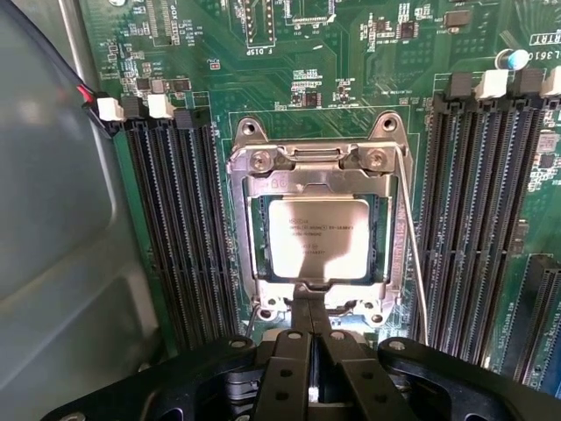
Checking: how far is the cpu at pixel (317, 239) from the surface at (363, 144)? Use a full sentence.
=> The actual distance between the cpu at pixel (317, 239) and the surface at (363, 144) is close to 1.8 inches.
What's the range from the camera to the cpu at pixel (317, 239)? Use a full sentence.
=> Looking through the camera, the cpu at pixel (317, 239) is about 5.9 inches away.
When you look at this picture and think about how far things are from the camera, which would you say is nearer, the surface at (180, 222) or the surface at (363, 144)? Use a full sentence.
=> Between the surface at (180, 222) and the surface at (363, 144), the one closer to the camera is the surface at (363, 144).
Compared with the surface at (365, 139), is the surface at (410, 279) closer to the camera?
=> no
distance camera the surface at (66, 309)
Use a full sentence.
=> Measured from the camera, the surface at (66, 309) is 5.2 inches away.
